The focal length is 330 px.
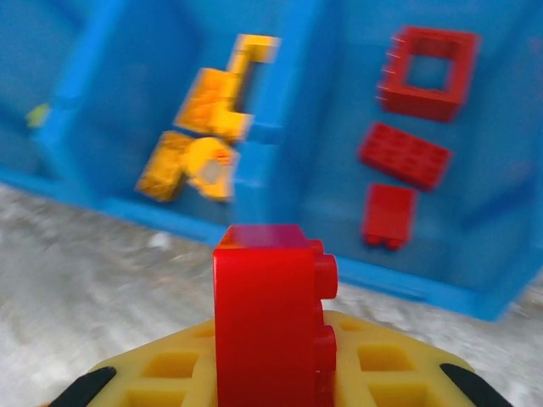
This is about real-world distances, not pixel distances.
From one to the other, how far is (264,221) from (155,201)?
15.1 centimetres

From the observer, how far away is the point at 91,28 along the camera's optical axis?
0.246 metres

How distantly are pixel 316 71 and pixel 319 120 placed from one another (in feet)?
0.164

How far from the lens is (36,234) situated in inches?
13.71

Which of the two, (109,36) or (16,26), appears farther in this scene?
(16,26)

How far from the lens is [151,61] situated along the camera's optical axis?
29.0 centimetres

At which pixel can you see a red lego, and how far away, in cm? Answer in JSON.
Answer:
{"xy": [263, 288], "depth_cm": 6.1}

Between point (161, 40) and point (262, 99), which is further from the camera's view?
point (161, 40)

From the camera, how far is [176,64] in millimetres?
322

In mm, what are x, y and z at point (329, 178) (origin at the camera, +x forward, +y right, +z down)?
(289, 49, -22)

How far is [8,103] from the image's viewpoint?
325 mm

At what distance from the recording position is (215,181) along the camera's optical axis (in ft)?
0.909

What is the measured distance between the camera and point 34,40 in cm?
33.6

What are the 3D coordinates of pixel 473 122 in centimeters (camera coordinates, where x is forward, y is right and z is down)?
(27.2, 16.6, -6.7)

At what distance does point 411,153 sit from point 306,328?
231 millimetres

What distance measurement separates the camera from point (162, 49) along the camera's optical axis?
299 mm

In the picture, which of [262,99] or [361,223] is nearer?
[262,99]

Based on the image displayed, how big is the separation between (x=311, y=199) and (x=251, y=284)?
0.230 meters
